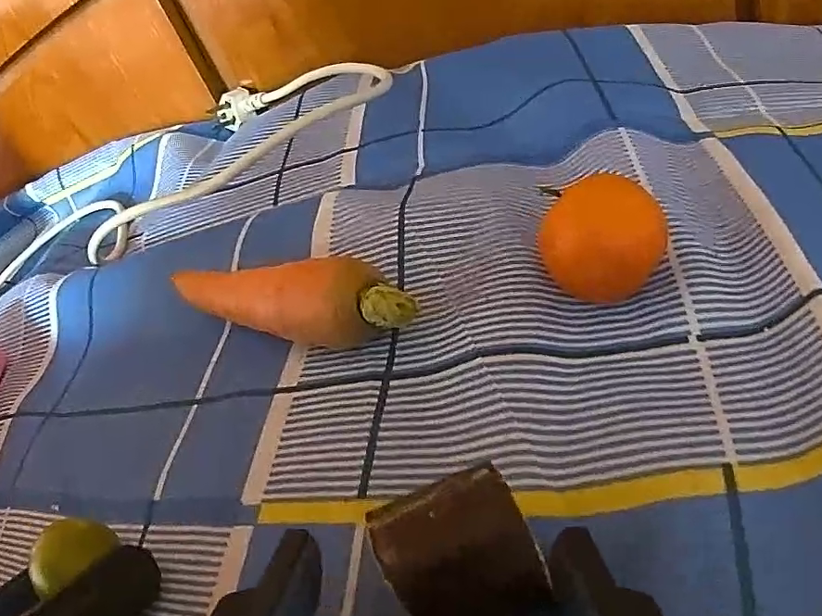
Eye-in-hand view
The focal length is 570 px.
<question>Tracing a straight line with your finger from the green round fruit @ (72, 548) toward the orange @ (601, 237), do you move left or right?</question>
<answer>right</answer>
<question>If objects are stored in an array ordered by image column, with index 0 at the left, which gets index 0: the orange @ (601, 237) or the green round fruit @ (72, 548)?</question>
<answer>the green round fruit</answer>
